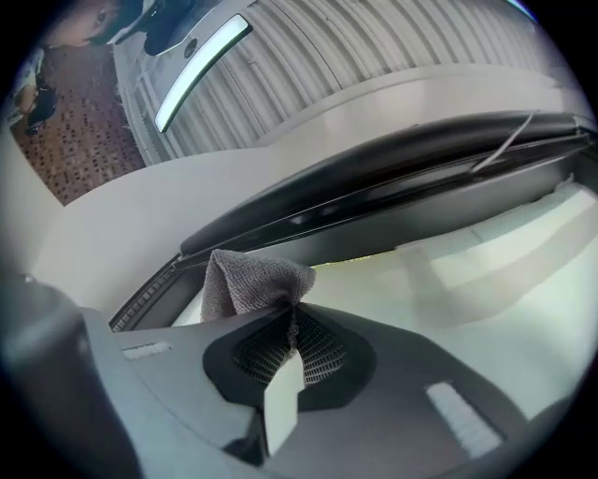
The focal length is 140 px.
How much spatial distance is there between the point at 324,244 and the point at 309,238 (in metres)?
0.018

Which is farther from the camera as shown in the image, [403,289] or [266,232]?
[266,232]

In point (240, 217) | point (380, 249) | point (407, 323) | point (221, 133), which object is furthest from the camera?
point (221, 133)

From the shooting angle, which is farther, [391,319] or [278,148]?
[278,148]

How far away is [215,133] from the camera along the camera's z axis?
3.964 ft

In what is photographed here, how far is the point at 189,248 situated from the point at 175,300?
0.382 ft

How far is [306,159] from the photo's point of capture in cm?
95.2

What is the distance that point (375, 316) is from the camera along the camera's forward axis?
0.324 feet

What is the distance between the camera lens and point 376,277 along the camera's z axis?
0.129m

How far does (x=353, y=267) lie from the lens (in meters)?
0.154

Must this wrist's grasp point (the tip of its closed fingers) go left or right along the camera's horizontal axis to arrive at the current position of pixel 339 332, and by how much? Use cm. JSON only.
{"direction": "right", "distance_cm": 3.0}

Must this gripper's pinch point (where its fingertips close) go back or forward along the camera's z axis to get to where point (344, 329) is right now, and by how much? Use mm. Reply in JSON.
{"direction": "back", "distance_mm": 38}

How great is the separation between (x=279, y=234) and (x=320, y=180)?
6.9cm

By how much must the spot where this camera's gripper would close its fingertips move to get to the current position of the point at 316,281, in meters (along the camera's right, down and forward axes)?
(0.030, 0.001, 0.058)

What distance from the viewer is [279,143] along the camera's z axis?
3.075ft

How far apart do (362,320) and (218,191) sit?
59.9 cm

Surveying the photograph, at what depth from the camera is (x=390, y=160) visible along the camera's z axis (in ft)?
0.324

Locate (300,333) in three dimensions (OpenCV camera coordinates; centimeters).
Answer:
(0.2, 7.5, 9.7)

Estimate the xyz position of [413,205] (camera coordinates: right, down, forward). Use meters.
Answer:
(0.093, -0.025, 0.093)

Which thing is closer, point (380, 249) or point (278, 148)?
point (380, 249)

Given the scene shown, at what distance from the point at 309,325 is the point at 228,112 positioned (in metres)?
1.773

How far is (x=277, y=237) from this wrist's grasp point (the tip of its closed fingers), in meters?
0.069

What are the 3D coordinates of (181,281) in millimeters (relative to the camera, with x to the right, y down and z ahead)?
(-251, 97, 249)

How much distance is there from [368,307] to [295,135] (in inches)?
43.15

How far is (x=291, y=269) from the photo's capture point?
0.109m

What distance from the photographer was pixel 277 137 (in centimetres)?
97.1

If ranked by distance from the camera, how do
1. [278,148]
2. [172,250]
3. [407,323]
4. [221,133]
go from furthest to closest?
[221,133], [278,148], [172,250], [407,323]
